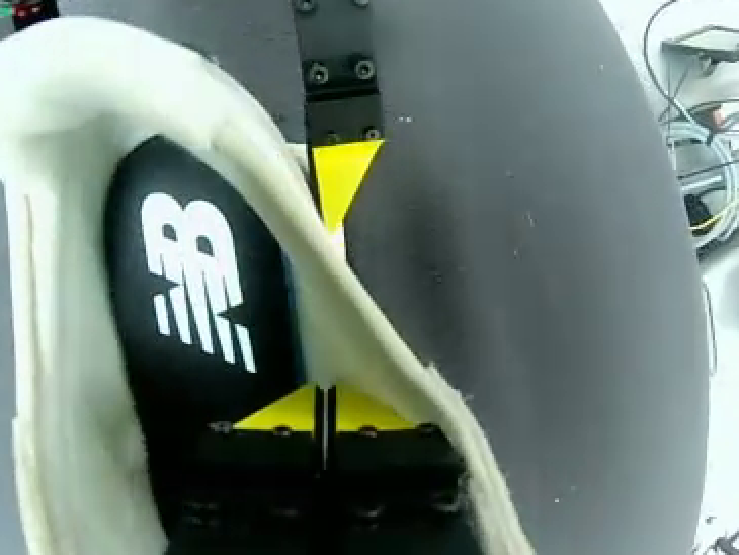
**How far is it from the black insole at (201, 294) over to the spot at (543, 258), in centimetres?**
13.5

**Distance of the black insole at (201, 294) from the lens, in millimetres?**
126

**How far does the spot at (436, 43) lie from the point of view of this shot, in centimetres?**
16.8

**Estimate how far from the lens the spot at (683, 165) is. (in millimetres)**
774

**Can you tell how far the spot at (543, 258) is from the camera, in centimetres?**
17.1

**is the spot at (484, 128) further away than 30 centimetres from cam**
No.

